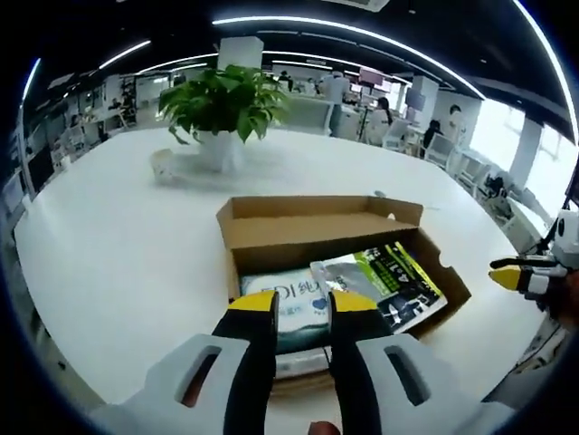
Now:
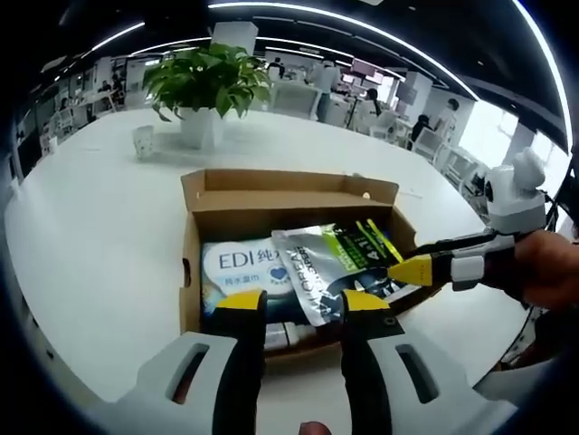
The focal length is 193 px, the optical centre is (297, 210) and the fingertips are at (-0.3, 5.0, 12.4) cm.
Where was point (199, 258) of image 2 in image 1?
[239, 293]
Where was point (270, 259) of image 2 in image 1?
[311, 291]
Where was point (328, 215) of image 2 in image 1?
[359, 241]
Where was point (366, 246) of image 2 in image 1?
[397, 269]
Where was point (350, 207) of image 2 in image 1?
[380, 233]
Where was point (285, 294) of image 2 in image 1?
[326, 323]
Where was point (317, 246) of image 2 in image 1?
[354, 274]
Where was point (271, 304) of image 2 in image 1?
[315, 332]
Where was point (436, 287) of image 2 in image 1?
[458, 304]
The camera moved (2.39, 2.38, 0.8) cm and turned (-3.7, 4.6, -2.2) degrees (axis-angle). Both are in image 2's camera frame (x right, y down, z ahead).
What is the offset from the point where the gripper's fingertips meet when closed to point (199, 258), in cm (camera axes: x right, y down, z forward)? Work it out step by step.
In image 1: (239, 293)
Lens distortion: too large to triangulate
Estimated depth ≈ 18.1 cm
Right of the camera ≈ -10.5 cm
Down from the camera ≈ 5.1 cm
Offset = (right, down, depth) − fingertips = (-10.5, 5.1, 18.1) − (-0.3, 5.0, 12.4) = (-10.2, 0.1, 5.7) cm
If I closed now, would that point be between the fingertips? no
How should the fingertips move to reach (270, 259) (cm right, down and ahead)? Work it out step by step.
In image 1: (311, 291)
Lens distortion: small
Corrected for the turn = (311, 291) rotated by (3.7, -4.6, 2.2) degrees = (293, 277)
Shift in x = 293 − 270 = 23 px
Pixels from centre = 293 − 297 = -4 px
Depth = (focal length × move right − pixels from centre × move ahead) ÷ shift = (193 × 2.39 − (-4) × 0.8) ÷ 23 = (461.27 − (-3.2)) ÷ 23 = 464.47 ÷ 23 = 20.2 cm
Right of the camera ≈ -2.9 cm
Down from the camera ≈ 5.3 cm
Offset = (right, down, depth) − fingertips = (-2.9, 5.3, 20.2) − (-0.3, 5.0, 12.4) = (-2.6, 0.3, 7.8) cm
If I closed now, would that point be between the fingertips? no
